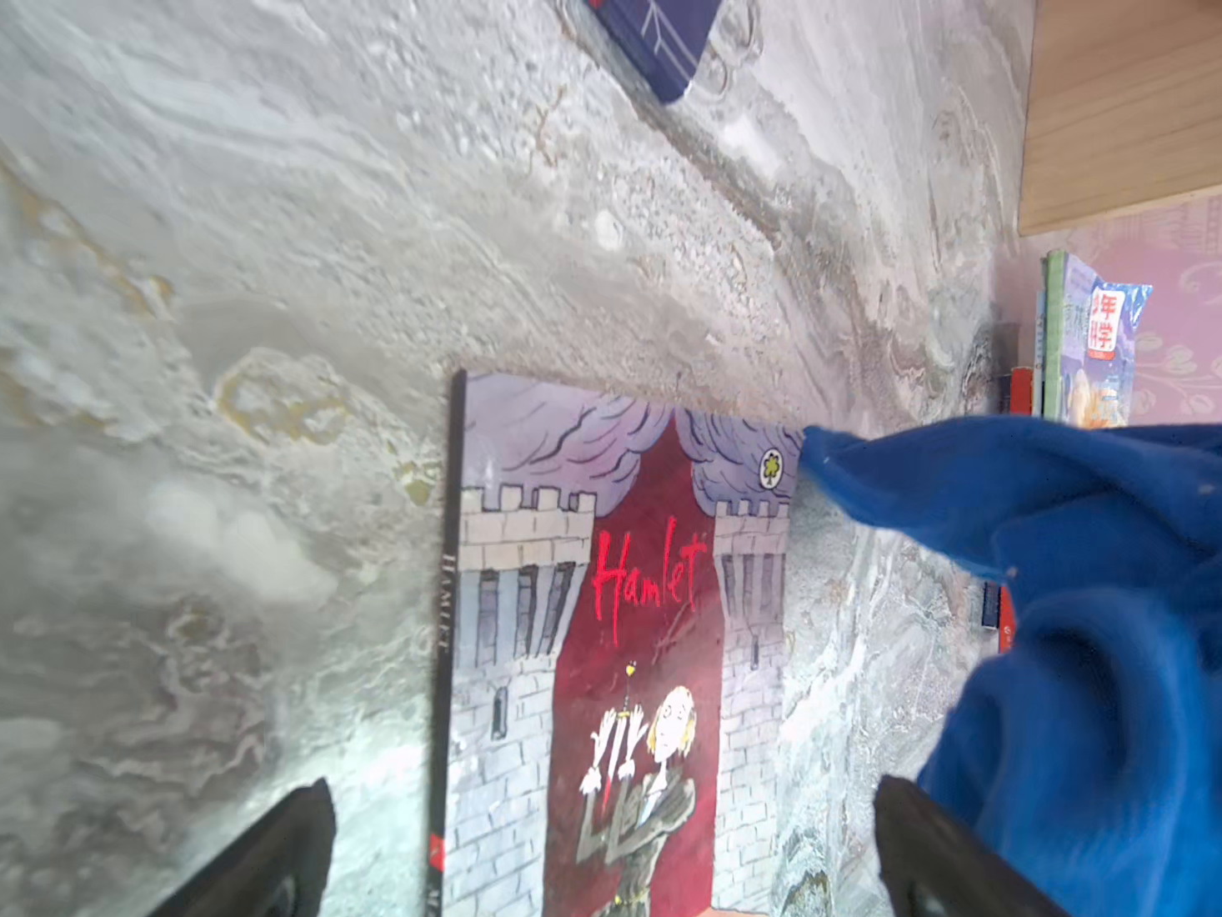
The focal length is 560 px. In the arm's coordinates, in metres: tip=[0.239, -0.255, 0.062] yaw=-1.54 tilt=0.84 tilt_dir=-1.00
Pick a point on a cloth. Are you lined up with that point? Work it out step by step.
Cloth: at (1202, 553)
Spot straight below the gripper: (458, 711)
Gap right in the image ≈ 0.123 m
Gap up in the image ≈ 0.034 m
Image right, in the arm's axes = (cos(yaw), sin(yaw)) = (cos(-1.54), sin(-1.54)) = (0.031, -1.000)
Image up, in the arm's axes = (-sin(yaw), cos(yaw)) = (1.000, 0.031)
Move = gap right × image right + gap up × image up = 0.123 × (0.031, -1.000) + 0.034 × (1.000, 0.031) = (0.038, -0.122) m
New position = tip + move = (0.239, -0.255) + (0.038, -0.122) = (0.277, -0.377) m
Length of the move = √(0.038² + (-0.122)²) = 0.128 m
Lined up (within 0.02 m)? 0.128 ≥ 0.02, so no
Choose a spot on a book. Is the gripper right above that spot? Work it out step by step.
Book: at (613, 643)
Spot straight below the gripper: (458, 711)
Gap right in the image ≈ 0.049 m
Gap up in the image ≈ 0.003 m
Image right, in the arm's axes = (cos(yaw), sin(yaw)) = (cos(-1.54), sin(-1.54)) = (0.031, -1.000)
Image up, in the arm's axes = (-sin(yaw), cos(yaw)) = (1.000, 0.031)
Move = gap right × image right + gap up × image up = 0.049 × (0.031, -1.000) + 0.003 × (1.000, 0.031) = (0.005, -0.049) m
New position = tip + move = (0.239, -0.255) + (0.005, -0.049) = (0.244, -0.304) m
Length of the move = √(0.005² + (-0.049)²) = 0.049 m
Lined up (within 0.02 m)? 0.049 ≥ 0.02, so no
